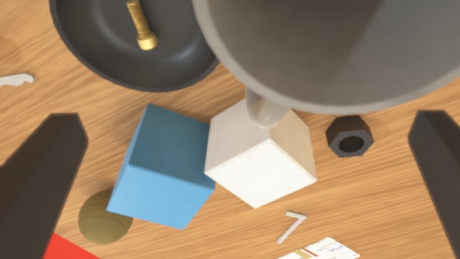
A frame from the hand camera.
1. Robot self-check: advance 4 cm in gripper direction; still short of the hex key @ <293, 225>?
yep
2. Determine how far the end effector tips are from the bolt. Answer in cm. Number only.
10.8
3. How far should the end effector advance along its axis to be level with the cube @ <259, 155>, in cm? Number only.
5.8
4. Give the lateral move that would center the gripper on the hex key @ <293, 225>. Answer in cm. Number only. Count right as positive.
3.9
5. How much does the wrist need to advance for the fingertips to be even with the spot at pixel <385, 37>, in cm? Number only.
3.1
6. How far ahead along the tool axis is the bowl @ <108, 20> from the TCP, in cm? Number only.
9.9
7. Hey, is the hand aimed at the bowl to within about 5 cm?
nope
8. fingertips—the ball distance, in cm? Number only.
21.0
